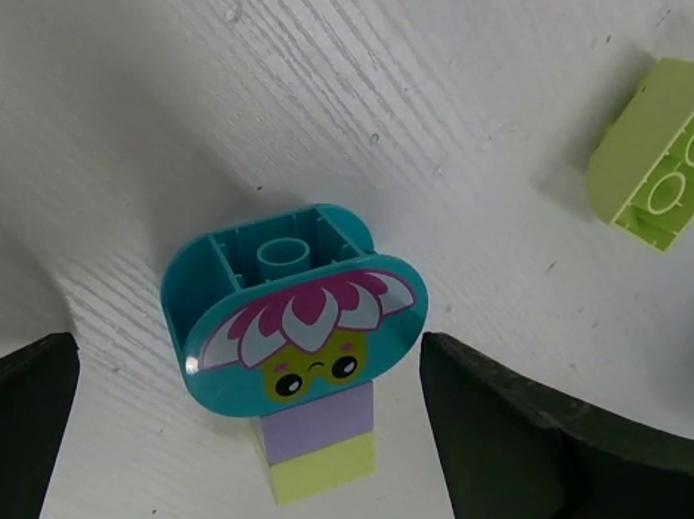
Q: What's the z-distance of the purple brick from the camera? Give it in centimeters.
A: Around 15.3 centimeters
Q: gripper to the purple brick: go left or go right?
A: Right
